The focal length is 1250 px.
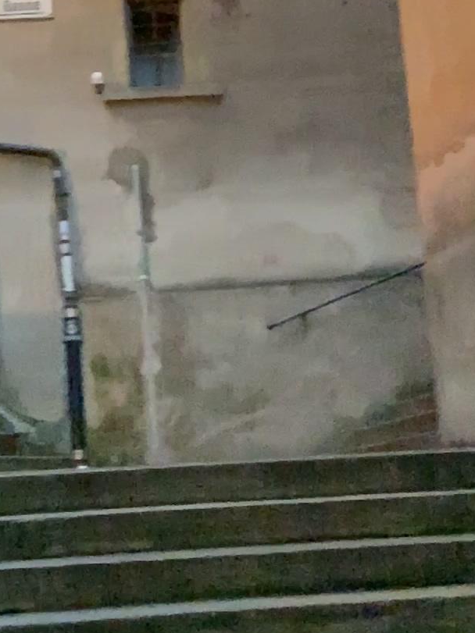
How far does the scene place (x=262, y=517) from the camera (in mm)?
4679

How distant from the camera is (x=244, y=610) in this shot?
4050 millimetres

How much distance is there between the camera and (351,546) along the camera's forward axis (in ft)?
14.6

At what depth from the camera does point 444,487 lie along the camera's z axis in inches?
192
